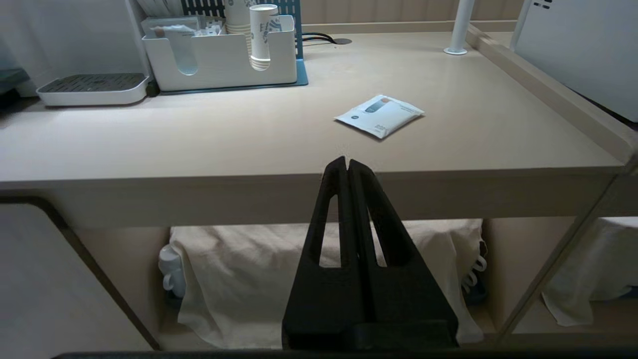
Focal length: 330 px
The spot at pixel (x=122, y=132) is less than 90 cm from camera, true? yep
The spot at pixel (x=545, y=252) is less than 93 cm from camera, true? yep
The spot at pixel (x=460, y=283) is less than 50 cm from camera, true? nope
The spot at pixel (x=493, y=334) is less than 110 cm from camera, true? yep
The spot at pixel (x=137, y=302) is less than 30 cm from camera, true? nope
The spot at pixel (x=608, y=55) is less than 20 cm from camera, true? nope
